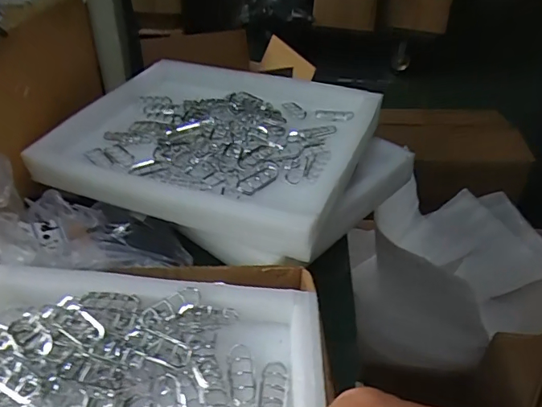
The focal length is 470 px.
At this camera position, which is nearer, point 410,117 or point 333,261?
point 333,261

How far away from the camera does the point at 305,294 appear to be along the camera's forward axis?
40.5 cm

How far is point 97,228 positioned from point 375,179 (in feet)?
1.075

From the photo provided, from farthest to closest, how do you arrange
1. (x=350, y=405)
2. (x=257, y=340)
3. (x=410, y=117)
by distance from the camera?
(x=410, y=117) → (x=257, y=340) → (x=350, y=405)

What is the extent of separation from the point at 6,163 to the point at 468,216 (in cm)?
92.9

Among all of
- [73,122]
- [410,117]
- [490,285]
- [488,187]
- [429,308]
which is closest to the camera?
[73,122]

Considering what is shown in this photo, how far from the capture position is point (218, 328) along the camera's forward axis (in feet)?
1.268

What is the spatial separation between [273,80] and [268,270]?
31.5cm

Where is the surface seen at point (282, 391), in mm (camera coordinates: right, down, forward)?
(9, 139, 346)

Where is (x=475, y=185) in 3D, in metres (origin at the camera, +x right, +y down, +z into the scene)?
(0.583, -0.052, 1.338)

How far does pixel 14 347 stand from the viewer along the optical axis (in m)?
0.345

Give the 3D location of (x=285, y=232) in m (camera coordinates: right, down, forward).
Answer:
(0.014, 0.027, 0.447)

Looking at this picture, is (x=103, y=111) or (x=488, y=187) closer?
(x=103, y=111)

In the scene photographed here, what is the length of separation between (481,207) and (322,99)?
628 mm

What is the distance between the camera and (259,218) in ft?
1.471

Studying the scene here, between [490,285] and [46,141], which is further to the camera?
[490,285]

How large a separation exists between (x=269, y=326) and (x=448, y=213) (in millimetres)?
789

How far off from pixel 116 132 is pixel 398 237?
2.202 feet

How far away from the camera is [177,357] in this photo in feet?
1.188

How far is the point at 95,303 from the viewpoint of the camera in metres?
0.386

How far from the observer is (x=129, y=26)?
0.739 metres

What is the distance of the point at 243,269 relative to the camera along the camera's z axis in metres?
0.459

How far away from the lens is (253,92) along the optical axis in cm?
67.0
